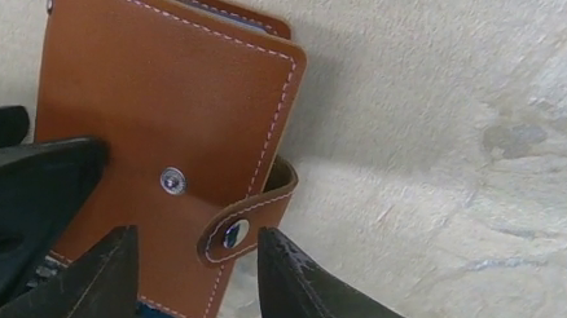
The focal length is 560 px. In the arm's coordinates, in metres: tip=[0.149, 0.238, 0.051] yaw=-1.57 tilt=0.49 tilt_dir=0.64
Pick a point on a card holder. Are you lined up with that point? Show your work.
Card holder: pixel (171, 66)
Spot straight below the gripper: (211, 217)
Gap right in the image ≈ -0.015 m
Gap up in the image ≈ 0.040 m
Image right, in the arm's axes = (cos(yaw), sin(yaw)) = (cos(-1.57), sin(-1.57)) = (0.001, -1.000)
Image up, in the arm's axes = (-sin(yaw), cos(yaw)) = (1.000, 0.001)
Move = gap right × image right + gap up × image up = -0.015 × (0.001, -1.000) + 0.040 × (1.000, 0.001) = (0.040, 0.015) m
New position = tip + move = (0.149, 0.238) + (0.040, 0.015) = (0.189, 0.253) m
Distance to move = √(0.040² + 0.015²) = 0.043 m
Lined up (within 0.02 m)? 0.043 ≥ 0.02, so no
